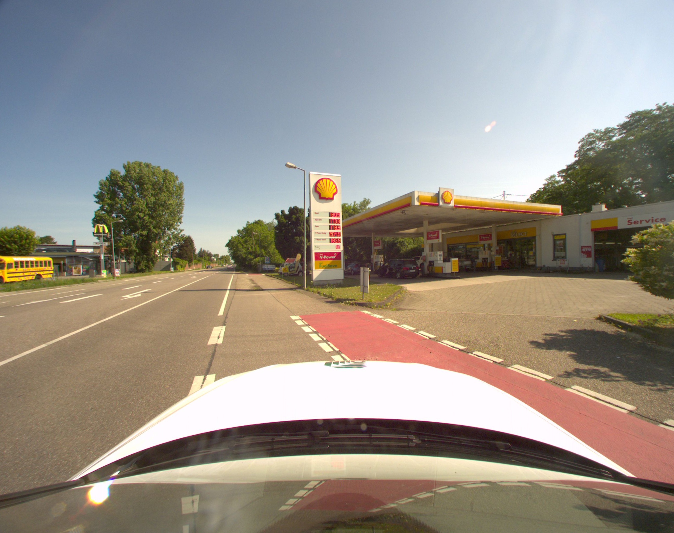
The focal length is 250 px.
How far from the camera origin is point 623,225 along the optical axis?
17.6 metres

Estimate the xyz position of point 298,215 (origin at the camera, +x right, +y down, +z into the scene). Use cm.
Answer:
(-770, -860, 4464)

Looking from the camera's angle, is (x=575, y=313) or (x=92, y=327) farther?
(x=575, y=313)

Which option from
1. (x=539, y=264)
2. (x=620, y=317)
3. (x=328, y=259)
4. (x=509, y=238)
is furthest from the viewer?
(x=509, y=238)

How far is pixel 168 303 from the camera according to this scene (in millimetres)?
10199

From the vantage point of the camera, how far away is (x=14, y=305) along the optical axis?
10686 millimetres

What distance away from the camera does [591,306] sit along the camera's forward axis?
27.1ft

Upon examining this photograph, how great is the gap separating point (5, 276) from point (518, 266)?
165ft

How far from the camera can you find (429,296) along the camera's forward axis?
1169 cm

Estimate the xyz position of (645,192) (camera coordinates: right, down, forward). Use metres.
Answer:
(38.72, -9.16, 32.17)

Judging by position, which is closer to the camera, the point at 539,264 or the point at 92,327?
the point at 92,327

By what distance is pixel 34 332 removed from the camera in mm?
5880

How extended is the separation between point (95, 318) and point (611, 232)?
3104 centimetres

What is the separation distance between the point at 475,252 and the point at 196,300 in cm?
2809

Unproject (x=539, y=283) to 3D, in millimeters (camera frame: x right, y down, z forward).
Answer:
(11216, 1023, 14264)

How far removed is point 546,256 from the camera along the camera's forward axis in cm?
2179

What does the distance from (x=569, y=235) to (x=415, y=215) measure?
12.8 m

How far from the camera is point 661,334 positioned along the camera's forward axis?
4.84 metres

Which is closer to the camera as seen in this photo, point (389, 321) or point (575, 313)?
point (389, 321)

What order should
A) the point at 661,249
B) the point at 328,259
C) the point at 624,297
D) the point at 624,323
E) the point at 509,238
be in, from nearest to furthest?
the point at 661,249 < the point at 624,323 < the point at 624,297 < the point at 328,259 < the point at 509,238

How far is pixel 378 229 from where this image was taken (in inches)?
1048

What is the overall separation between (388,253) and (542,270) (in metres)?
25.4

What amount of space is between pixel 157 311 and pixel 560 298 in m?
14.6
